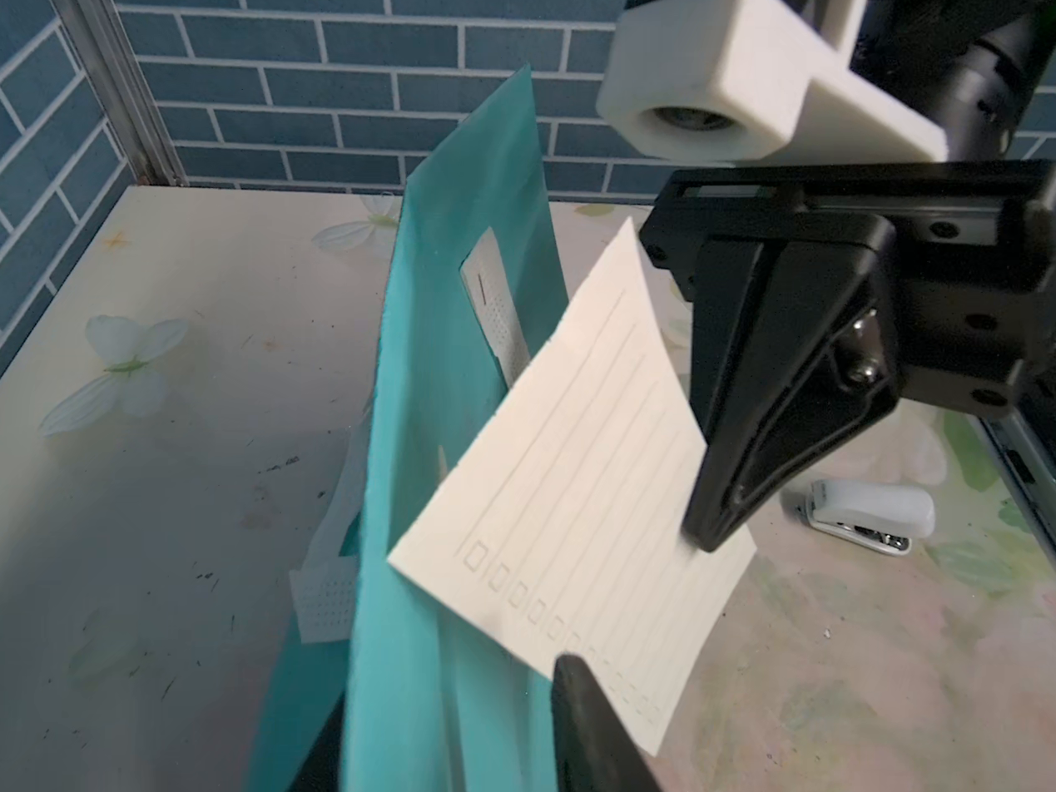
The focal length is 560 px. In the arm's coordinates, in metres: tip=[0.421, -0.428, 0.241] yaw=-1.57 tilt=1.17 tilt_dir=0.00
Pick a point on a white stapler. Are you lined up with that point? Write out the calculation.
White stapler: at (873, 514)
Where the gripper would land if lowered straight down: (470, 784)
Error right in the image ≈ 0.238 m
Error up in the image ≈ 0.118 m
Image right, in the arm's axes = (cos(yaw), sin(yaw)) = (cos(-1.57), sin(-1.57)) = (0.001, -1.000)
Image up, in the arm's axes = (-sin(yaw), cos(yaw)) = (1.000, 0.001)
Move = error right × image right + error up × image up = 0.238 × (0.001, -1.000) + 0.118 × (1.000, 0.001) = (0.118, -0.238) m
Target = tip + move = (0.421, -0.428) + (0.118, -0.238) = (0.539, -0.666) m
Length of the move = √(0.118² + (-0.238)²) = 0.266 m
Lined up (within 0.02 m)? 0.266 ≥ 0.02, so no
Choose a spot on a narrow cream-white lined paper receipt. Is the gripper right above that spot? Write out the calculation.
Narrow cream-white lined paper receipt: at (546, 546)
Where the gripper would land if lowered straight down: (470, 784)
Error right in the image ≈ 0.016 m
Error up in the image ≈ 0.023 m
Image right, in the arm's axes = (cos(yaw), sin(yaw)) = (cos(-1.57), sin(-1.57)) = (0.001, -1.000)
Image up, in the arm's axes = (-sin(yaw), cos(yaw)) = (1.000, 0.001)
Move = error right × image right + error up × image up = 0.016 × (0.001, -1.000) + 0.023 × (1.000, 0.001) = (0.023, -0.016) m
Target = tip + move = (0.421, -0.428) + (0.023, -0.016) = (0.444, -0.444) m
Length of the move = √(0.023² + (-0.016)²) = 0.028 m
Lined up (within 0.02 m)? 0.028 ≥ 0.02, so no
